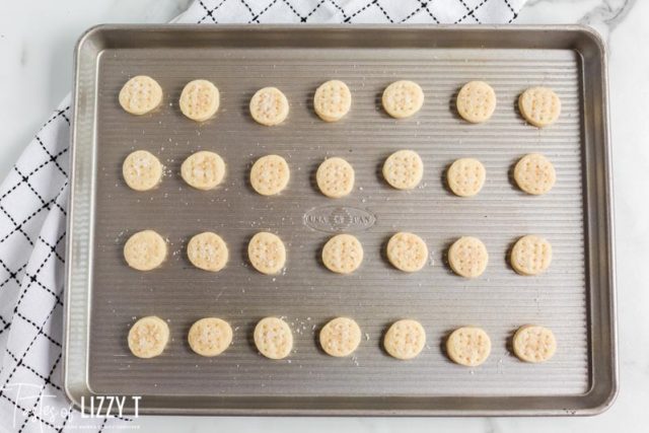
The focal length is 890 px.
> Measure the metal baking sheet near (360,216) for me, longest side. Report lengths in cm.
46.0
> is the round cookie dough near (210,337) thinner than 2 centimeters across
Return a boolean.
false
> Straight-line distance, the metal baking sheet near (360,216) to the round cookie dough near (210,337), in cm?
16.2
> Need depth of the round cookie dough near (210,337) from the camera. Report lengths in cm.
74.4
